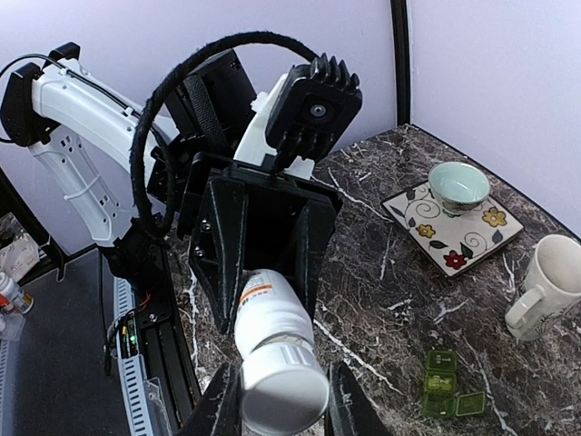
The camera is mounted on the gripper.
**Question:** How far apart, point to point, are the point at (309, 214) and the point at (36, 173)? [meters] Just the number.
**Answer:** 0.660

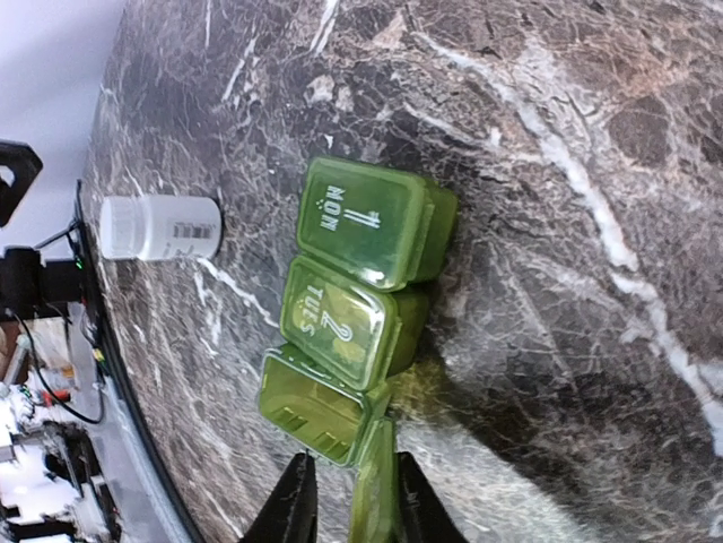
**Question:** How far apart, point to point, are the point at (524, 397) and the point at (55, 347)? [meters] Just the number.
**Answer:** 1.024

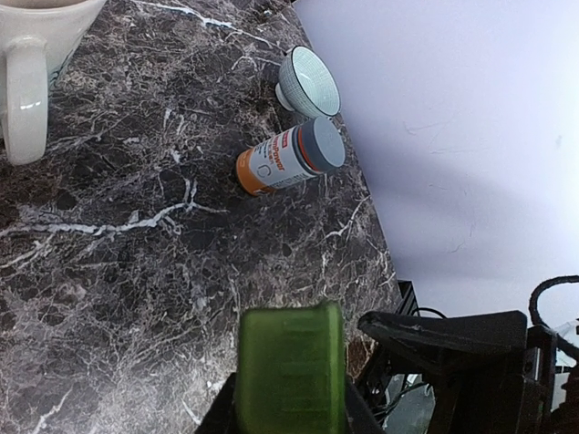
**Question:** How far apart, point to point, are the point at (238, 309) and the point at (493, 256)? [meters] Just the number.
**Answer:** 0.547

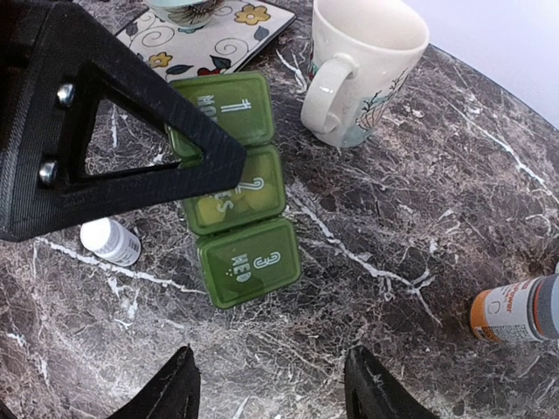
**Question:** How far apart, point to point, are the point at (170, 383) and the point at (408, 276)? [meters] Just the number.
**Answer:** 0.241

